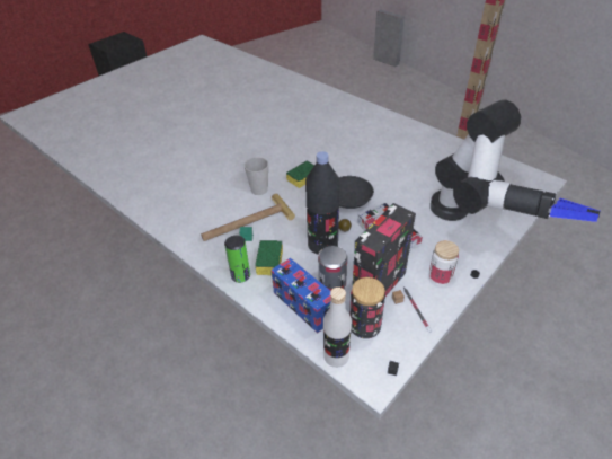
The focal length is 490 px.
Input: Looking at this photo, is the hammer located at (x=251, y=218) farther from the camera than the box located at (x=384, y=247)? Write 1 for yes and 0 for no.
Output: 1
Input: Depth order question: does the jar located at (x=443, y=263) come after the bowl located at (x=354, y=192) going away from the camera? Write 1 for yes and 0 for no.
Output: 0
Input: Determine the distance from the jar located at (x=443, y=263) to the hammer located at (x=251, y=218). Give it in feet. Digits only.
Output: 1.9
